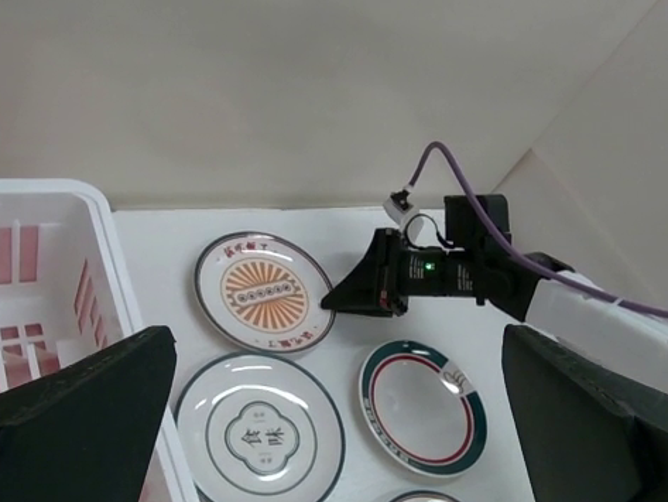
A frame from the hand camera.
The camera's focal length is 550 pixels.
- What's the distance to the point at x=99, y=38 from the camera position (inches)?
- 20.0 in.
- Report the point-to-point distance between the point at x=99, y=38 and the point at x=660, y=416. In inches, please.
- 21.4 in.
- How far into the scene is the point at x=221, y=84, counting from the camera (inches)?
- 23.5 in.
